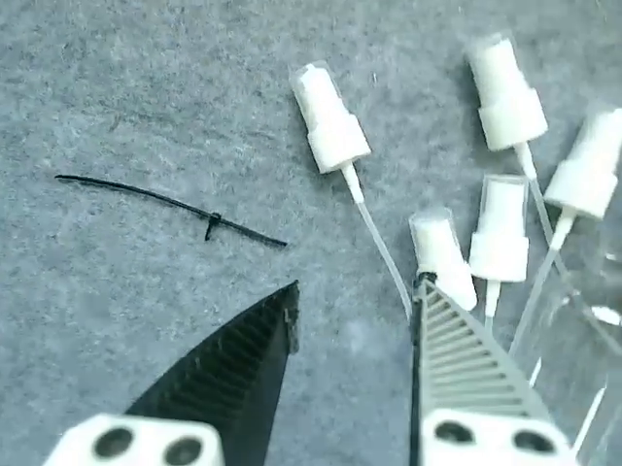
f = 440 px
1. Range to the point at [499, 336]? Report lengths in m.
0.201 meters
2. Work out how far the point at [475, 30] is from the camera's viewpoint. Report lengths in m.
0.183 meters
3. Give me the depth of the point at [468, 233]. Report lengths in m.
0.195 meters
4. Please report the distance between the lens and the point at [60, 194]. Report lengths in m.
0.205 meters
